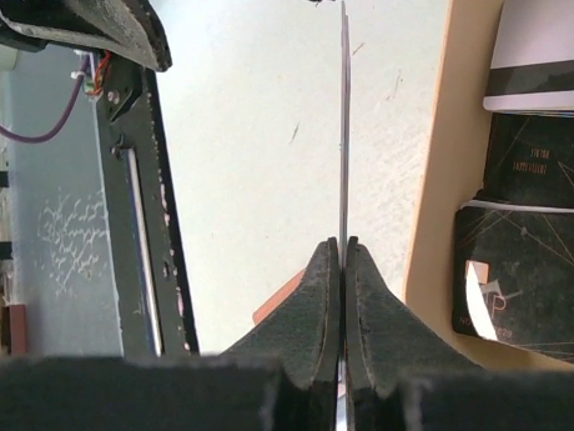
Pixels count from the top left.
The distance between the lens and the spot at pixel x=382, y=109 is 29.1 cm.
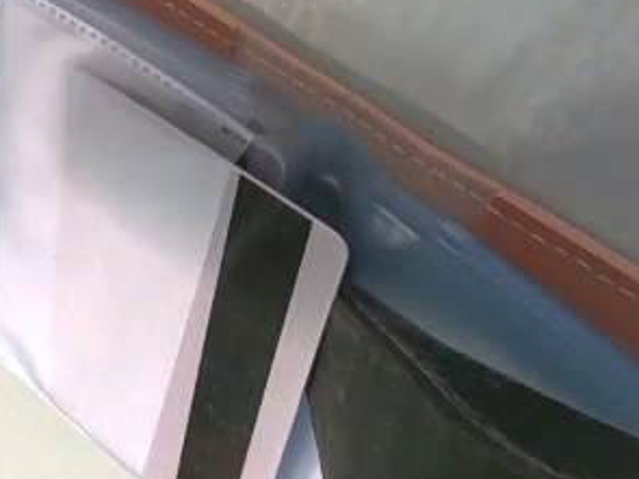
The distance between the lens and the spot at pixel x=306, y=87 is 13.9 cm.
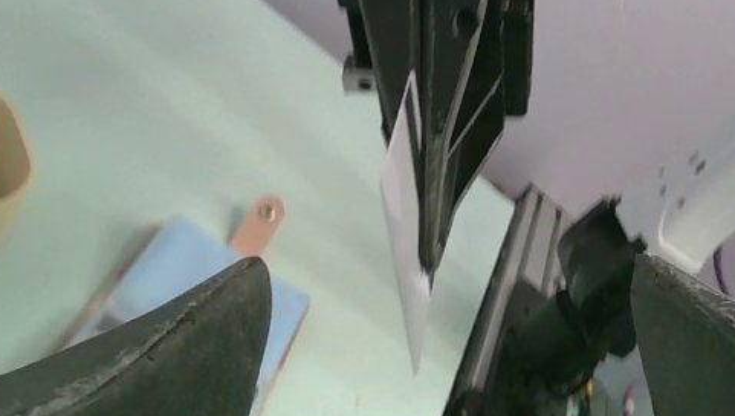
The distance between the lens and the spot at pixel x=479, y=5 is 20.9 cm.
